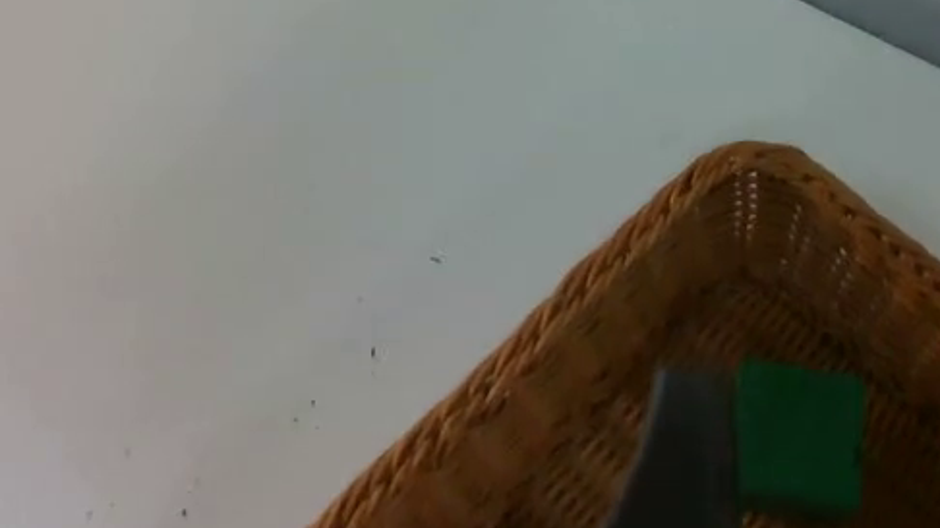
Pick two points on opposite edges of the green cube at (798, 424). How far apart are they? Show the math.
Physical size ≈ 5.3 cm
Opposite edges: (794, 512), (802, 368)
Size in the image = sqrt((802 - 794)^2 + (512 - 368)^2) = 144 px
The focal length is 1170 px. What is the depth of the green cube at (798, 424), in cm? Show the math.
Distance = focal length * physical size / size in the image = 1170 * 5.3 / 144 = 43.1 cm
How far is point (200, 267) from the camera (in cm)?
53.7
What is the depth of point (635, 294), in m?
0.49
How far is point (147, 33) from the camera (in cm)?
59.9
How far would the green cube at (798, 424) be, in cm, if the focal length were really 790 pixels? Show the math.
Distance = focal length * physical size / size in the image = 790 * 5.3 / 144 = 29.1 cm
